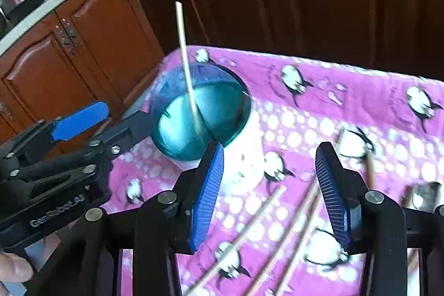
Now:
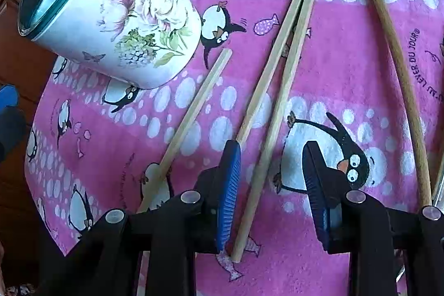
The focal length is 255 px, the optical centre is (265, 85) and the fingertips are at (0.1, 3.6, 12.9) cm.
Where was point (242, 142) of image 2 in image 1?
[289, 238]
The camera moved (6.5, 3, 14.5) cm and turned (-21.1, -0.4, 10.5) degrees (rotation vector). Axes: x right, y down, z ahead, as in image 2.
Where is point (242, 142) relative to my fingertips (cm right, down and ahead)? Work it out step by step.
In image 1: (289, 238)
Lens distortion: too large to triangulate
Depth ≈ 15.1 cm
Right of the camera = (x - centre x) × depth / focal length = (242 - 265) × 15.1 / 255 = -1.4 cm
Down from the camera = (y - centre y) × depth / focal length = (142 - 85) × 15.1 / 255 = 3.4 cm
From the fingertips = (right, down, depth) - fingertips = (-1.4, 3.4, 15.1) - (0.1, 3.6, 12.9) = (-1.5, -0.2, 2.2) cm
Would the fingertips close on that exact spot? no
